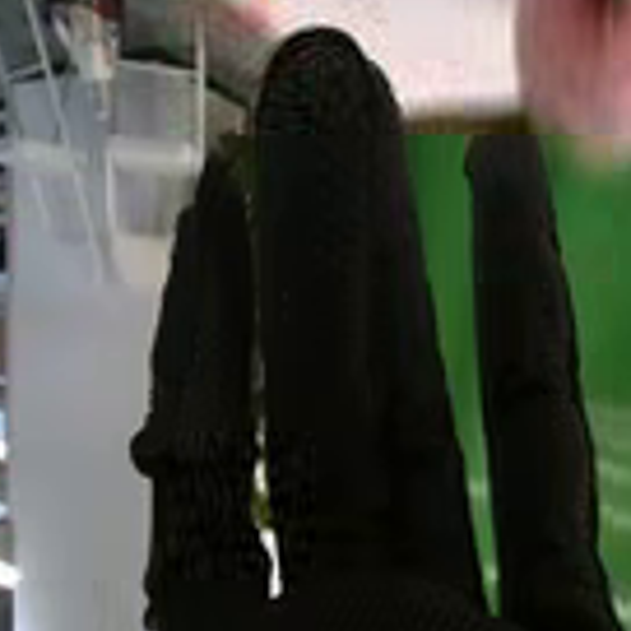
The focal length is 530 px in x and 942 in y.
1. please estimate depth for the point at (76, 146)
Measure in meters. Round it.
2.98 meters
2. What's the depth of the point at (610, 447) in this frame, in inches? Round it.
41 inches
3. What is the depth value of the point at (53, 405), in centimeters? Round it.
322 centimeters
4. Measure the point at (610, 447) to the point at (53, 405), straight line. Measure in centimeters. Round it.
303 centimeters
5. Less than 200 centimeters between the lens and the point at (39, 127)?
nope
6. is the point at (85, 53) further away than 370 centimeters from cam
nope
